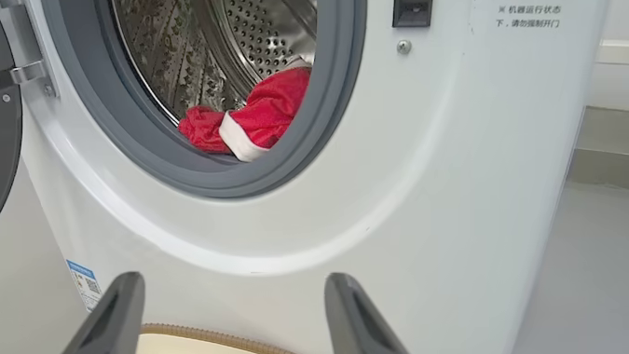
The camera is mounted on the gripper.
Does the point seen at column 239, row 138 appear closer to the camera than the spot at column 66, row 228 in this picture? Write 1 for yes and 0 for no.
1
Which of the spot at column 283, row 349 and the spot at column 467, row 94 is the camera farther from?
The spot at column 283, row 349
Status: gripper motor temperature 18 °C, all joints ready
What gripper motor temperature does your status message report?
18 °C
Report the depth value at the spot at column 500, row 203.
0.316 metres
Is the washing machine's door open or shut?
Open
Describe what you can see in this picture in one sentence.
A white front-loading washing machine holds a red and white piece of fabric at the opening of its metal drum, with two dark gripper fingers and the rim of a light-coloured container at the bottom of the view.
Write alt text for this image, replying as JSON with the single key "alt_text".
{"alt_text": "Robot gripper in front of a white washing machine with red and white fabric in its drum"}
